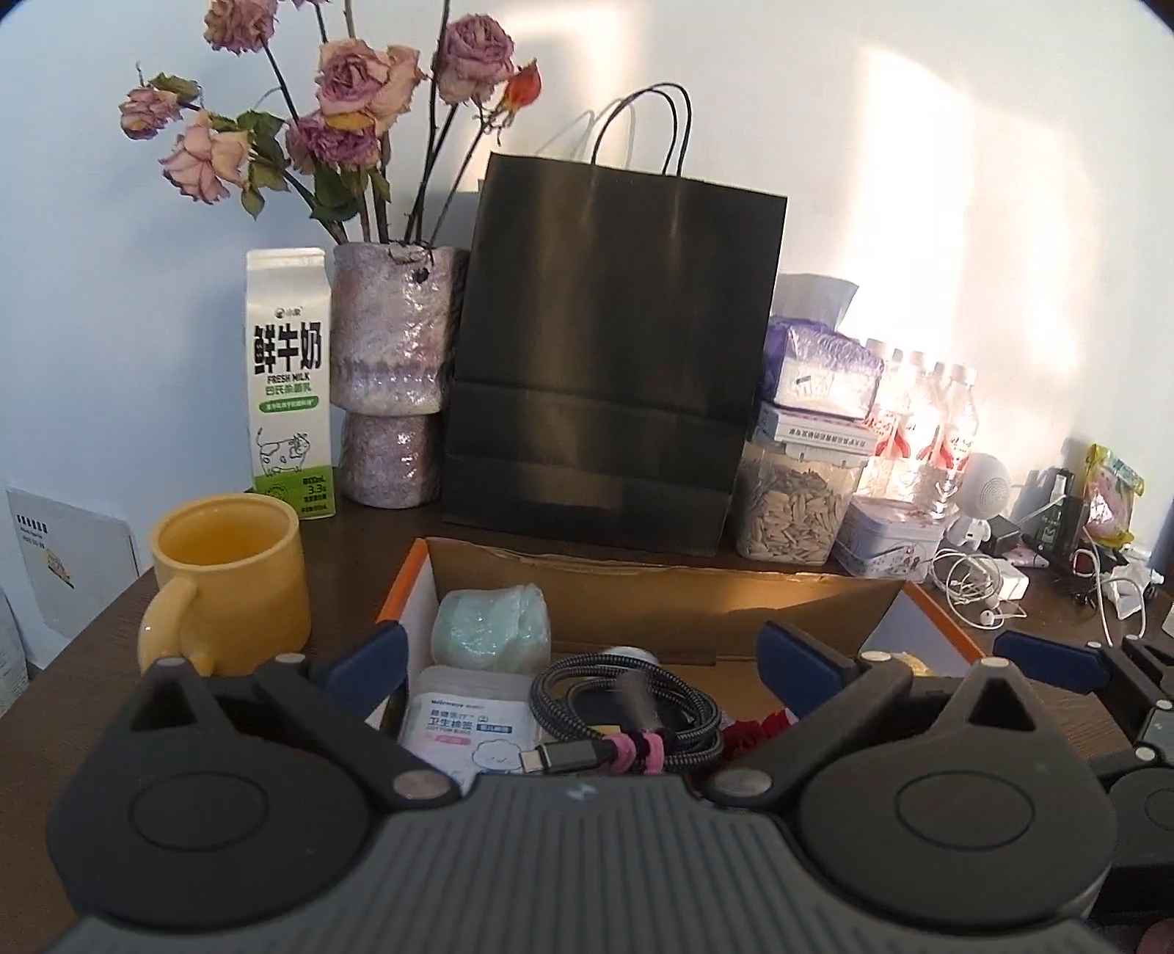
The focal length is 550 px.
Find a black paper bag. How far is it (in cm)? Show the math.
Position in the image: (610, 353)
Edges: (456, 329), (760, 379)
Size in the image = sqrt((760 - 456)**2 + (379 - 329)**2) = 308 px
Physical size ~ 25.5 cm
Distance from the camera = focal length * physical size / size in the image = 550 * 25.5 / 308 = 45.5 cm
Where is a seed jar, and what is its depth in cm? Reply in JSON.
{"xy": [797, 507], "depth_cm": 47.0}
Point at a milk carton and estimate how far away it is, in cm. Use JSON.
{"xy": [290, 382], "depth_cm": 38.9}
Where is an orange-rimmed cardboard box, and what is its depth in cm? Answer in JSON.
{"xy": [661, 599], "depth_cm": 32.2}
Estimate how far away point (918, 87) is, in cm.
41.5
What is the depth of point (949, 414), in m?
0.524
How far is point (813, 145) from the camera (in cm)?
45.6
